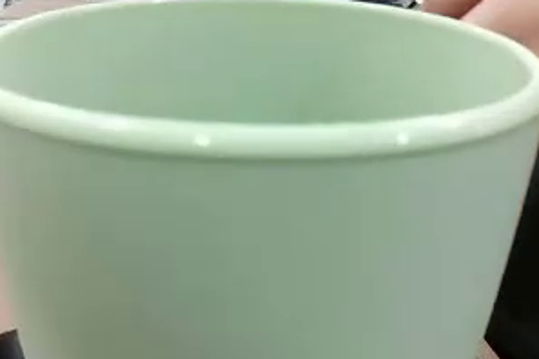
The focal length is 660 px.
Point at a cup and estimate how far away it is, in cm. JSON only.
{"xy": [254, 198], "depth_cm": 5.8}
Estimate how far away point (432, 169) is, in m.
0.061
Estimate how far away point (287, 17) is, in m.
0.124
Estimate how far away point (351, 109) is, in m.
0.126
